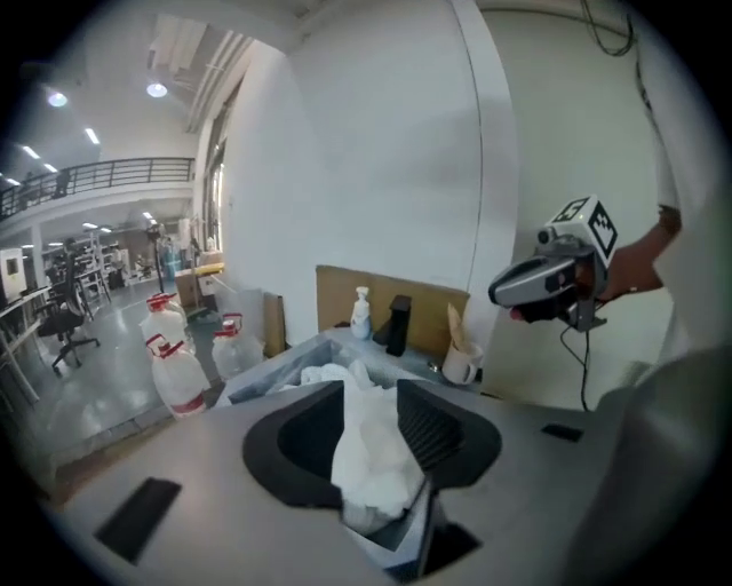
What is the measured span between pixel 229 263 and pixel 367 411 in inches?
78.12

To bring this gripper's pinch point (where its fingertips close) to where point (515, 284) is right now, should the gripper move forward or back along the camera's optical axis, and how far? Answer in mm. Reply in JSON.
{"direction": "forward", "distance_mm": 44}

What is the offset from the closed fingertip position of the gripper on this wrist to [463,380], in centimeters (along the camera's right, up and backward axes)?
(22.1, -15.5, -24.1)

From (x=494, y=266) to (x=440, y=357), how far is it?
0.302 metres

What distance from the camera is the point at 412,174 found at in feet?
1.497

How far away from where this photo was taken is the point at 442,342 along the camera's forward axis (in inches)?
19.31

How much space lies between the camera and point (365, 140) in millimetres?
504

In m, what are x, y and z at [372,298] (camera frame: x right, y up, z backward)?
(0.019, -0.020, -0.607)

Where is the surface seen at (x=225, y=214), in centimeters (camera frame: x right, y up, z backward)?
(-147.4, 81.8, -141.6)

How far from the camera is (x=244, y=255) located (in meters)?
1.246

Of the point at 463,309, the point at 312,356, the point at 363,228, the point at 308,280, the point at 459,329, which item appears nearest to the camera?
the point at 459,329

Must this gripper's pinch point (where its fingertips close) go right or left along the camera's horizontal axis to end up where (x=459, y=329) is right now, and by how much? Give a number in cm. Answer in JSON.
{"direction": "right", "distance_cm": 21.1}

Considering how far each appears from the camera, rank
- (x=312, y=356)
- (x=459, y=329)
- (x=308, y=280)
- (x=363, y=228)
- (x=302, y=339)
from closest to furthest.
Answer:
(x=459, y=329) < (x=312, y=356) < (x=363, y=228) < (x=308, y=280) < (x=302, y=339)

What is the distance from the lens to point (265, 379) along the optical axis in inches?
14.66

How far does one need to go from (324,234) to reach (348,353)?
48.9cm

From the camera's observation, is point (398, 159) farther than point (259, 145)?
No

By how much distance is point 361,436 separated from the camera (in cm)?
29.1

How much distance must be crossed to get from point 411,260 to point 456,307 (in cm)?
19.6

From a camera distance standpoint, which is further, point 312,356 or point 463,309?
point 312,356

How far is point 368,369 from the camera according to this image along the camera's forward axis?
49.2cm

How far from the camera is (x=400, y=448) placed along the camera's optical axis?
0.276m

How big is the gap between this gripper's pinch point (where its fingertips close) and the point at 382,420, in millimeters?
323

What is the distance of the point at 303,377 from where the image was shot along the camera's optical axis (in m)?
0.430

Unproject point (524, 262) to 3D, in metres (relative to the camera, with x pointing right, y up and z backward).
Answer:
(0.216, 0.041, -0.186)

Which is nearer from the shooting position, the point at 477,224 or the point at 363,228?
the point at 477,224

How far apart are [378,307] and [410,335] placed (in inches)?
5.78

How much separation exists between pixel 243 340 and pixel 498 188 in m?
1.173
